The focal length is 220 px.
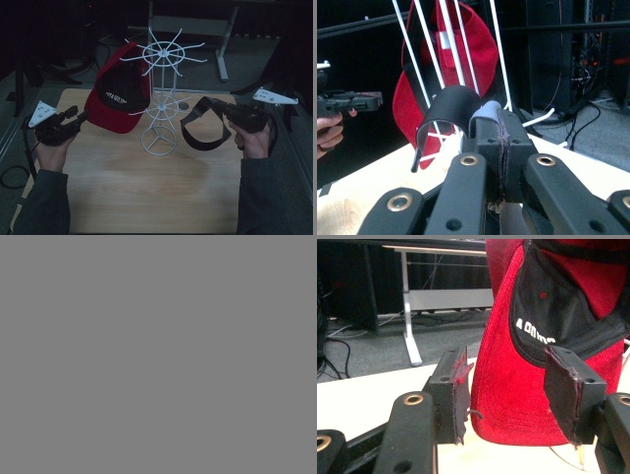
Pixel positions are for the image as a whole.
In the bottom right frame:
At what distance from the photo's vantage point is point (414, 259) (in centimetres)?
167.9

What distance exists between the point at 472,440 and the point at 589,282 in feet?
0.89

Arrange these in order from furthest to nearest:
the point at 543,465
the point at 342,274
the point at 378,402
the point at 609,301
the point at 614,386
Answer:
the point at 342,274 > the point at 378,402 > the point at 543,465 > the point at 614,386 > the point at 609,301

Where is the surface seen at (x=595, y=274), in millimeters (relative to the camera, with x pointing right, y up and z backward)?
(99, 66, -171)

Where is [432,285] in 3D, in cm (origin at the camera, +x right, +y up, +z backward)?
(-33.1, 59.0, -183.8)

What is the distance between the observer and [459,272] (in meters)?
1.86

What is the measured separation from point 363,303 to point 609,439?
1.67 meters

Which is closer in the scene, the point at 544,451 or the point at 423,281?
the point at 544,451

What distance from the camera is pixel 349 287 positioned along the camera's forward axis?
59.70 inches

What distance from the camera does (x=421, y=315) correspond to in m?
2.22

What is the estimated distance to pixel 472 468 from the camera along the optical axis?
0.30 meters

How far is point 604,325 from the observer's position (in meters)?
0.17

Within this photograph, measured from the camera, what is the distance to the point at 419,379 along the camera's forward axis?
45.2 cm

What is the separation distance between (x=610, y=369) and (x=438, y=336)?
1753 millimetres

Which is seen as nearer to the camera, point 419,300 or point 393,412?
point 393,412

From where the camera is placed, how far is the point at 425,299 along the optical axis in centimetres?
170.8

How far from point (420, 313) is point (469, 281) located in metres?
0.60

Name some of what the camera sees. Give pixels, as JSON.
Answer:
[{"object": "cap", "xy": [514, 362]}]
